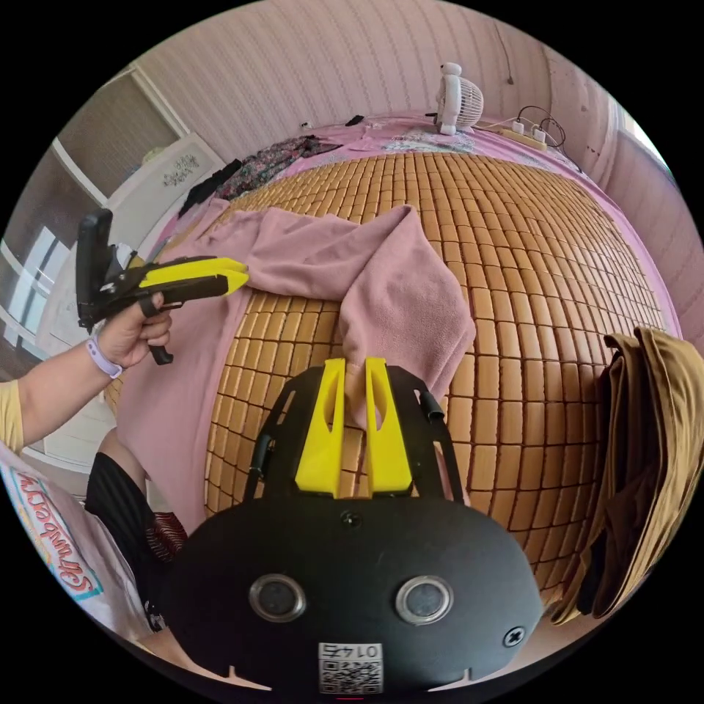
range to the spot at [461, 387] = 15 cm
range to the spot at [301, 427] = 8 cm
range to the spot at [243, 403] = 20 cm
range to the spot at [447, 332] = 14 cm
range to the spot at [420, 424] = 8 cm
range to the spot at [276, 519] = 4 cm
